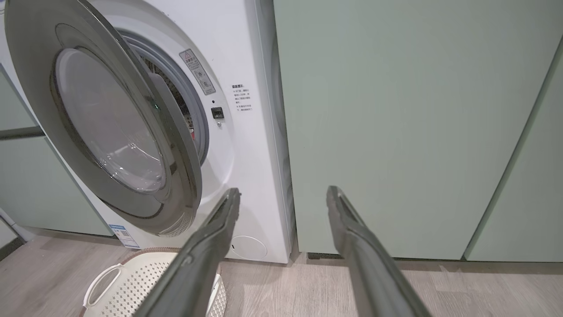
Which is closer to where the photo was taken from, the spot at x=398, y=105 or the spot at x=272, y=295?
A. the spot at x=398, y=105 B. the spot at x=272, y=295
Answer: A. the spot at x=398, y=105
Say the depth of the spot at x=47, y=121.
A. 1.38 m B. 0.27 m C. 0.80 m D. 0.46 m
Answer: D. 0.46 m
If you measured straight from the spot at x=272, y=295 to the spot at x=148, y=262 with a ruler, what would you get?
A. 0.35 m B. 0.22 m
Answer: A. 0.35 m
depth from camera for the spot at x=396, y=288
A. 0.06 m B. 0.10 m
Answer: A. 0.06 m
